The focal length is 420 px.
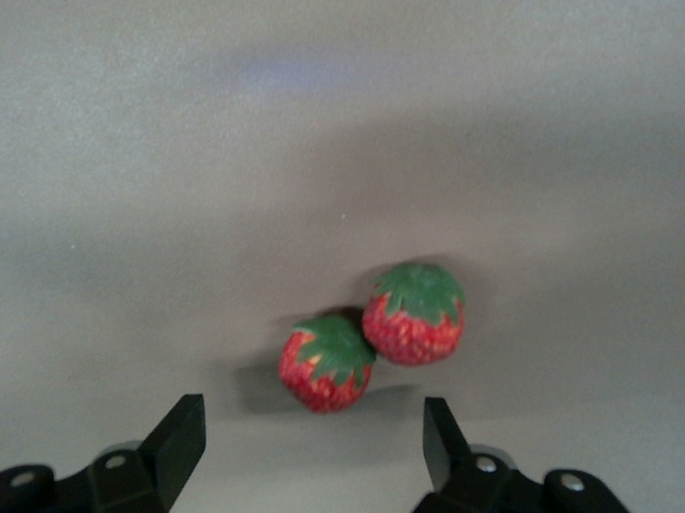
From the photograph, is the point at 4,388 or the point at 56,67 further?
the point at 4,388

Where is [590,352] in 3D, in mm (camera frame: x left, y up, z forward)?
(-89, -34, 149)

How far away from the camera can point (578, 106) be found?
0.12 meters

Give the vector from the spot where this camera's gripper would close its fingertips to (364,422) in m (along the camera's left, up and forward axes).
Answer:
(-0.018, -0.005, -0.001)

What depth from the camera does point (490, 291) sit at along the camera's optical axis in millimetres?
143

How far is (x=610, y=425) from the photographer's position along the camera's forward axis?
0.16 meters

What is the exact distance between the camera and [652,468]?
6.42 inches

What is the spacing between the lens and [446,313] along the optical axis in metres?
0.13

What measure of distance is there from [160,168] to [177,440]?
0.09 metres

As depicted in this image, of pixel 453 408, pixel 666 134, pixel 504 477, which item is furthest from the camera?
pixel 453 408

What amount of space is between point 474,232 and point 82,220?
5.25 inches

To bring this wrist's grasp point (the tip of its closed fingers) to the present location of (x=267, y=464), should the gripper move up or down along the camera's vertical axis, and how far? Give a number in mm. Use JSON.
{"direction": "down", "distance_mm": 26}

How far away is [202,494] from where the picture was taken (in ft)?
0.58

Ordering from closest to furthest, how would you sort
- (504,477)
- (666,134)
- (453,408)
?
(504,477) < (666,134) < (453,408)

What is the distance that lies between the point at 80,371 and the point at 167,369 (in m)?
0.04

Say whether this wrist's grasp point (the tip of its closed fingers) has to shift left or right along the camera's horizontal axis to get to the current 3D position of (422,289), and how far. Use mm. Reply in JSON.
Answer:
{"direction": "right", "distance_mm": 35}

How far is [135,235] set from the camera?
0.14 metres

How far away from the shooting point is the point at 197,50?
4.85 inches

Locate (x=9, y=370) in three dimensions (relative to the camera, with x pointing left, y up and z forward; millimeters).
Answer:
(133, -44, 162)

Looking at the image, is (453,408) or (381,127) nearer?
(381,127)

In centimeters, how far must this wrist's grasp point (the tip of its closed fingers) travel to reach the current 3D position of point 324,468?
2.9

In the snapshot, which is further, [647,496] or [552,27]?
[647,496]

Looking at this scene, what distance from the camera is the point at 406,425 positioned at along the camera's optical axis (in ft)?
0.53

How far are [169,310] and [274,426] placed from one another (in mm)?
62

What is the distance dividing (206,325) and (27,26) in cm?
10.8

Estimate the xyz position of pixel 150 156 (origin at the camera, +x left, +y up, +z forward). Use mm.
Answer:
(63, 33, 134)

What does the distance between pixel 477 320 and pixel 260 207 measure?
0.09 meters
